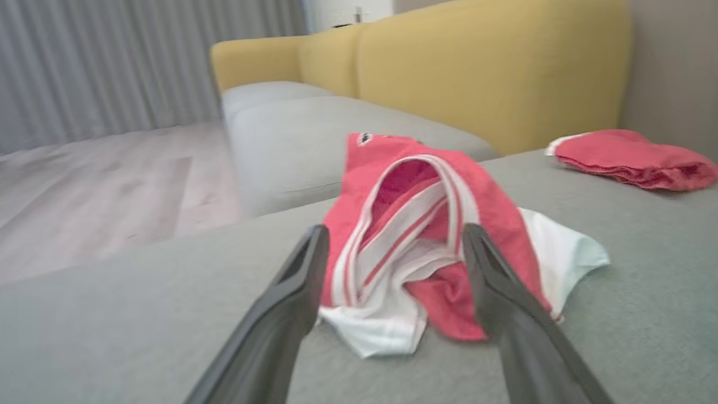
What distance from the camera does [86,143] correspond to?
9.676ft

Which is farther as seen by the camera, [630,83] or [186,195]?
[186,195]

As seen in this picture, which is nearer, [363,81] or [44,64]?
[363,81]

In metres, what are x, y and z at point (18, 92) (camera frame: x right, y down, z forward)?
(-2.733, -0.883, 2.873)

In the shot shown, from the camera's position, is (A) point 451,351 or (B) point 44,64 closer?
(A) point 451,351

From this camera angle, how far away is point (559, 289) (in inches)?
8.50

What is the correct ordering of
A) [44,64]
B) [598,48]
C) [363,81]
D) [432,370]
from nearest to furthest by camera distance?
[432,370] < [598,48] < [363,81] < [44,64]

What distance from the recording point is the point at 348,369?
0.673ft

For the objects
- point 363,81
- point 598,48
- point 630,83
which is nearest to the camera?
point 598,48

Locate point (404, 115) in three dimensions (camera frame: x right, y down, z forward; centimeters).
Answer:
(14.0, -26.4, 103.9)

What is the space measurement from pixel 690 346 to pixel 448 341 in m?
0.16

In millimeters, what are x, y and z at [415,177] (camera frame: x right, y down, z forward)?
(39, -17, 234)

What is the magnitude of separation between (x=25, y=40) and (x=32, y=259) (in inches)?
103.54

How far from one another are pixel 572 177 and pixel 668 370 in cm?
30.5

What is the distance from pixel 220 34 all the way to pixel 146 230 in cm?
258.2

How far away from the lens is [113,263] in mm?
358

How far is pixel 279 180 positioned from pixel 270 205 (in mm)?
56

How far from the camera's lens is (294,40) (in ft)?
8.89

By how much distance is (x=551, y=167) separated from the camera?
47.8 cm

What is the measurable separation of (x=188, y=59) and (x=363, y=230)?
3616 mm

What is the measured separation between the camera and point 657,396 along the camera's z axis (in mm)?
168

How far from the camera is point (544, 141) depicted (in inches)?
29.25

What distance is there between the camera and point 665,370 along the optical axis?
0.18 meters
